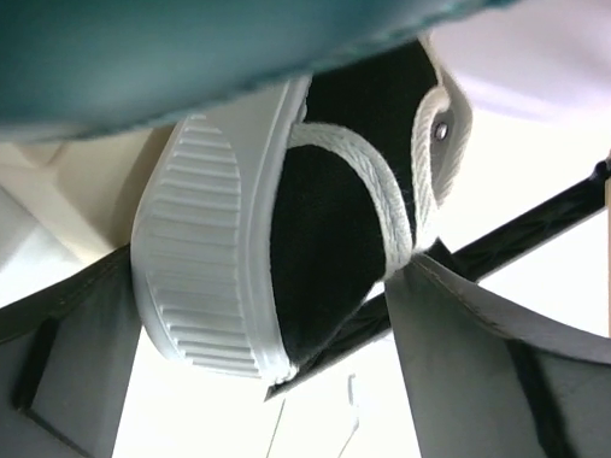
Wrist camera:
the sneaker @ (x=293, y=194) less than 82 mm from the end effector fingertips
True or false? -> true
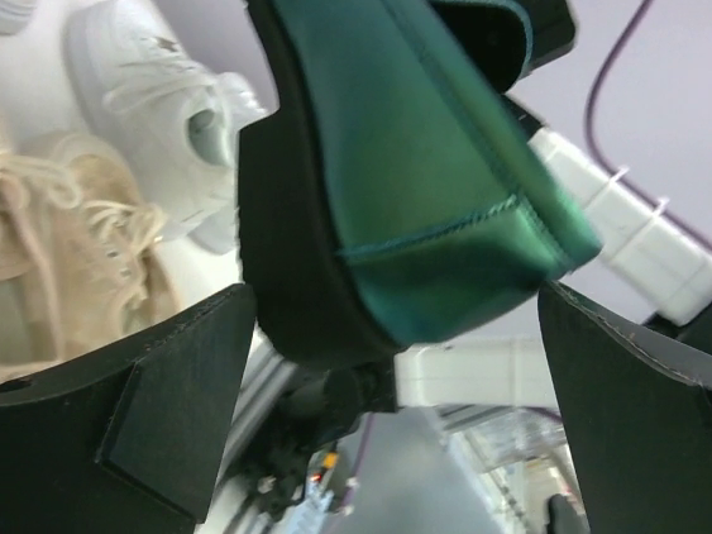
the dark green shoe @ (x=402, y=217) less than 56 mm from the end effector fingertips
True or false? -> true
